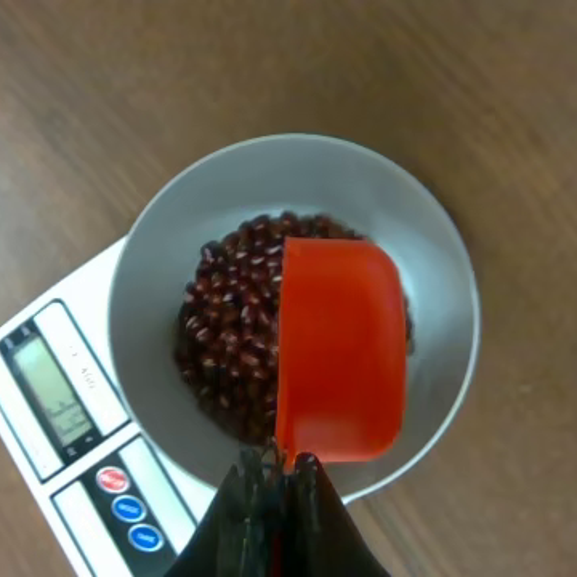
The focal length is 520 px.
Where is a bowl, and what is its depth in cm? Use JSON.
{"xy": [302, 173], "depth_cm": 19.1}
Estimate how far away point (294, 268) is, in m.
0.114
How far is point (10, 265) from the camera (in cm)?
27.0
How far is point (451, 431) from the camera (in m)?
0.238
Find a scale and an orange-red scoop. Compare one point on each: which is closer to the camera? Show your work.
Scale: pixel (124, 505), depth ≈ 22.7 cm
Orange-red scoop: pixel (342, 295), depth ≈ 11.0 cm
Depths: 11.0 < 22.7
Answer: orange-red scoop
